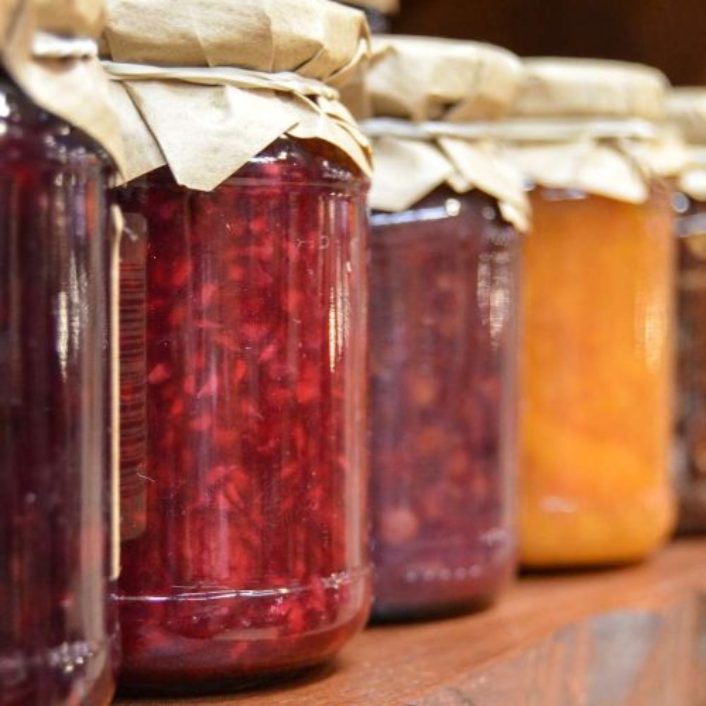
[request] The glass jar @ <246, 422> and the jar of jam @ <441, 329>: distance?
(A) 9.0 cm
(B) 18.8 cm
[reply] A
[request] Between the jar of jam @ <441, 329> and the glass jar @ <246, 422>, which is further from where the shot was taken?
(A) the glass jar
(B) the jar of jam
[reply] B
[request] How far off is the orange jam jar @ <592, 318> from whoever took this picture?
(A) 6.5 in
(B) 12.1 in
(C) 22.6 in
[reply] C
